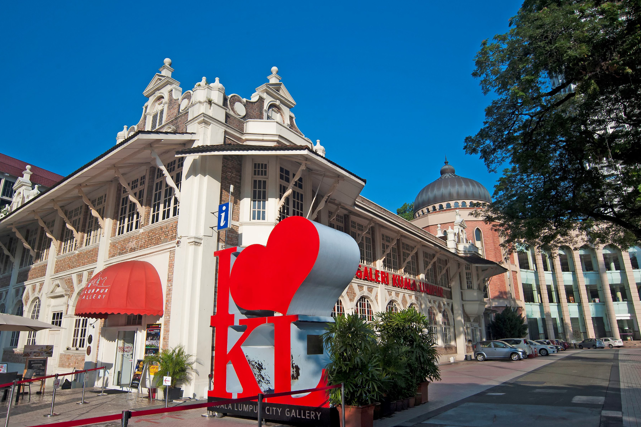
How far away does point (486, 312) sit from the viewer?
42.6m

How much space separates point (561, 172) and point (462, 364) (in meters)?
17.3

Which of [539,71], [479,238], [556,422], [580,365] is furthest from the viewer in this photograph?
[479,238]

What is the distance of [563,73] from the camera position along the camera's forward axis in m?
10.9

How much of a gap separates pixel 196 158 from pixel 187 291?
431 cm

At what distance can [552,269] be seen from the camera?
55.8 metres

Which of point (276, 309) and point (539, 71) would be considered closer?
point (276, 309)

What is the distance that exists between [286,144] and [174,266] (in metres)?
5.80

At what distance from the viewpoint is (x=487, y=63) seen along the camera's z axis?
1219 cm

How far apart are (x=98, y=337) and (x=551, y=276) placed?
56.2 m

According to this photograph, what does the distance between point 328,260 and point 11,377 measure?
11367 millimetres

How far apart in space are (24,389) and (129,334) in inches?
143

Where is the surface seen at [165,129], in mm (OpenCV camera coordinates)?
(-6170, -3323, 16396)

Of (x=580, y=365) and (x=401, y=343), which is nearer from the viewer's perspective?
(x=401, y=343)

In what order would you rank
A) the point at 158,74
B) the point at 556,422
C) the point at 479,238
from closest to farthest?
the point at 556,422
the point at 158,74
the point at 479,238

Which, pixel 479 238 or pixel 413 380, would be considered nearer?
pixel 413 380

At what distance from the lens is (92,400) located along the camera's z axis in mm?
12277

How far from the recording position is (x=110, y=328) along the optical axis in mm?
15523

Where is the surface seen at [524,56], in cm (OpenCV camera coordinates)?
(531, -407, 1093)

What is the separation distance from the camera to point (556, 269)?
5541 centimetres

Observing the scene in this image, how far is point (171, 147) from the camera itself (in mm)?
14207

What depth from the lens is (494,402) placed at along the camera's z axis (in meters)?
10.9

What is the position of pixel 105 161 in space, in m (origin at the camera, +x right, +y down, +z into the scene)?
(-7.63, -1.85, 14.62)
